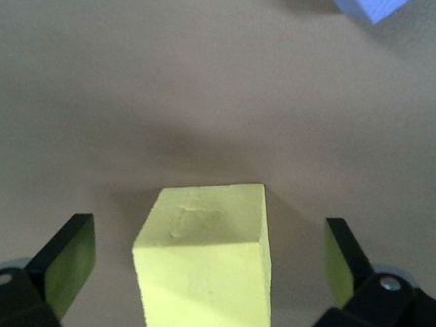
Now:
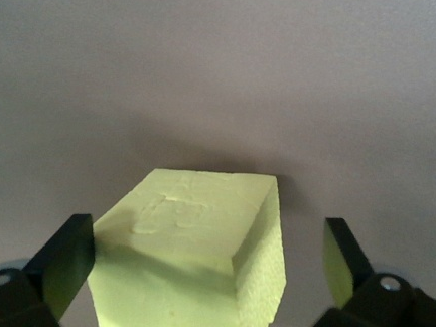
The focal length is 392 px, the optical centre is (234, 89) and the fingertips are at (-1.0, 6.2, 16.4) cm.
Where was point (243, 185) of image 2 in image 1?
[242, 193]
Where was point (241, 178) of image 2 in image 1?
[238, 188]
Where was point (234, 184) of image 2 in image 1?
[234, 193]
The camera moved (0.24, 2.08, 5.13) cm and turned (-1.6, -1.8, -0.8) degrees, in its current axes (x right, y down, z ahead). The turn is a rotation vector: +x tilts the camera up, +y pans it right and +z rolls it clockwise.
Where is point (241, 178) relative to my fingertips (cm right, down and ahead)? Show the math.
Same point in image 1: (238, 188)
Lens distortion: small
Without the rotation = (238, 188) rotated by (1.6, 1.8, 0.8) degrees = (249, 177)
Shift in x = 249 - 241 = 8 px, too small to triangulate
Depth by eye ≈ 17.9 cm
Right of the camera = (x - centre x) * depth / focal length = (241 - 234) * 17.9 / 392 = 0.3 cm
Down from the camera = (y - centre y) * depth / focal length = (178 - 89) * 17.9 / 392 = 4.1 cm
From the fingertips = (right, down, depth) - fingertips = (0.3, 4.1, 17.9) - (-1.0, 6.2, 16.4) = (1.3, -2.1, 1.5) cm
Between the fingers? no
